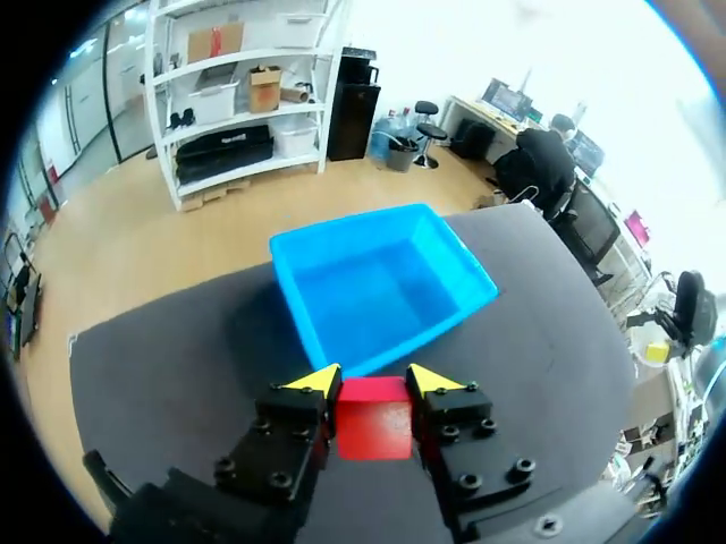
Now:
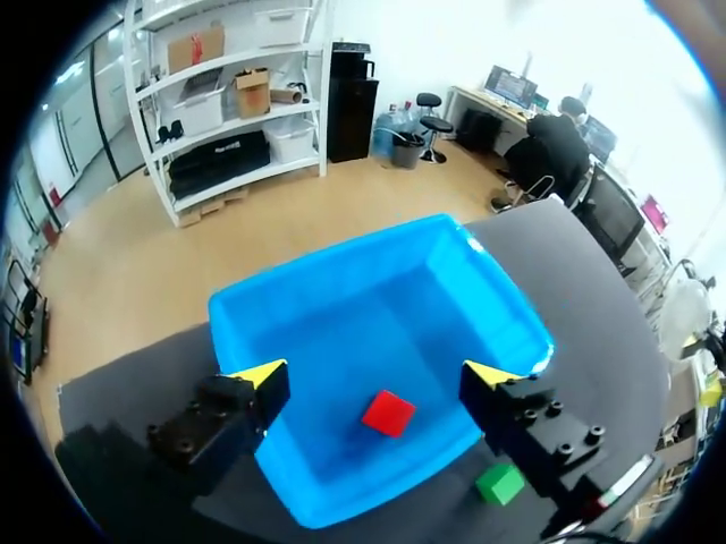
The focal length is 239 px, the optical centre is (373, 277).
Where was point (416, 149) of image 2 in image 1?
[410, 153]
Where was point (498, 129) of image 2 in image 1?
[491, 139]
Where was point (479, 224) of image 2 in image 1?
[455, 216]
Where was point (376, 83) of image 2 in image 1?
[378, 89]
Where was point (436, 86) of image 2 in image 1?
[435, 96]
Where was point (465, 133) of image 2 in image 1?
[459, 141]
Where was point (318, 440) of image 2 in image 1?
[330, 349]
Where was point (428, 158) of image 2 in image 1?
[421, 162]
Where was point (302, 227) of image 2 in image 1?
[299, 219]
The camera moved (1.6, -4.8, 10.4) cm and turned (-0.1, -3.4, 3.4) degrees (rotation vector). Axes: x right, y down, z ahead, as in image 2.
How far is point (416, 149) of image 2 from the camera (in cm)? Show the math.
In image 1: (410, 153)
Lens distortion: too large to triangulate
Depth ≈ 164.6 cm
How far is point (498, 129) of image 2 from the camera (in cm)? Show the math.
In image 1: (491, 139)
Lens distortion: too large to triangulate
Depth ≈ 207.5 cm
